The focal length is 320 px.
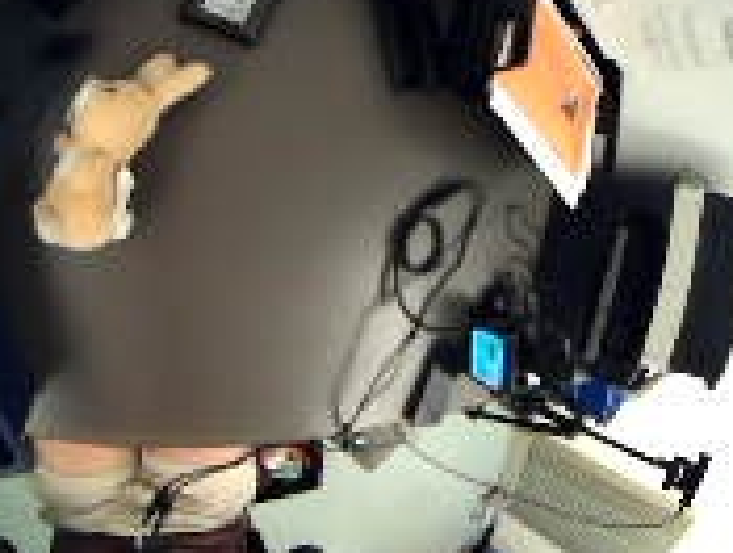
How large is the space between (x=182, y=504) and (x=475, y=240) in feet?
2.087

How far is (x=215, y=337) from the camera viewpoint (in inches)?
12.22

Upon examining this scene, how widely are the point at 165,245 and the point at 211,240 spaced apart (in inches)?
1.73

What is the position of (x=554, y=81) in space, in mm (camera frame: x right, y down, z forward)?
(265, -279, 350)

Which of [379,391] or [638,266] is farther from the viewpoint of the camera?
[638,266]

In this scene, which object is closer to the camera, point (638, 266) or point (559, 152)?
point (559, 152)

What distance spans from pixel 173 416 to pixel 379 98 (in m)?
0.428

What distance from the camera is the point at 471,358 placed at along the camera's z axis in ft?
1.739

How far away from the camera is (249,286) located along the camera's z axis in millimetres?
319

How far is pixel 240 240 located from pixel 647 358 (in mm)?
878

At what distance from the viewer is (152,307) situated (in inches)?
10.71

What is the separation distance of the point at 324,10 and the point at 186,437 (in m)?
0.498

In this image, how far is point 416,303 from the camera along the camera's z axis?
45.2 cm

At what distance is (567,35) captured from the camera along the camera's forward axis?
33.9 centimetres

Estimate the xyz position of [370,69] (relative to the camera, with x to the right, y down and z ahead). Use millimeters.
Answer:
(0, -240, 322)

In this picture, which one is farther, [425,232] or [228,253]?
[425,232]

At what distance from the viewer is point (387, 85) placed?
1.112ft

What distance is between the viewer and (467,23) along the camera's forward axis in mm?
317

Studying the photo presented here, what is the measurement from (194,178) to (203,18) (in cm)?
14.8

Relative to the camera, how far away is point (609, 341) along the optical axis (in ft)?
2.375

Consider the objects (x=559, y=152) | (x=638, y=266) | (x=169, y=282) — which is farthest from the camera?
(x=638, y=266)

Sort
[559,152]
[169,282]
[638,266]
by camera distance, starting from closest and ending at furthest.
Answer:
1. [169,282]
2. [559,152]
3. [638,266]

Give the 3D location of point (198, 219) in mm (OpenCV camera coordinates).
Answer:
(-159, -51, 278)
